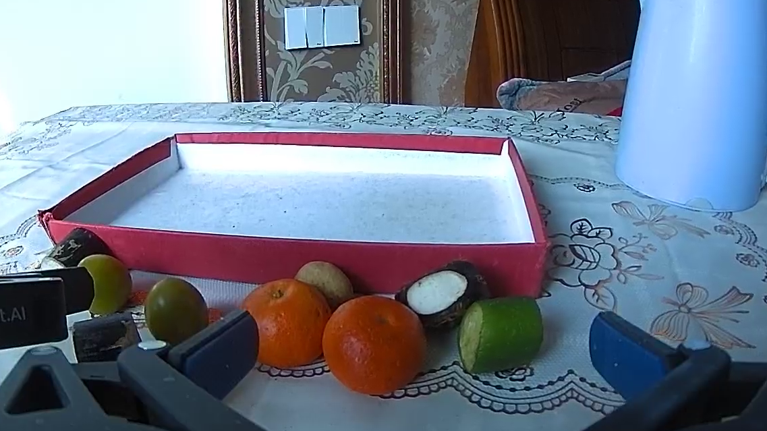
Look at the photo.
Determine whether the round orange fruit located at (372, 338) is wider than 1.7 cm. yes
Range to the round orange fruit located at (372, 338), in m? 0.190 m
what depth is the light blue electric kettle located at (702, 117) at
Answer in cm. 36.1 cm
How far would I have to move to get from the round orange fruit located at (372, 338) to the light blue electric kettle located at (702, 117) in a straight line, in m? 0.322 m
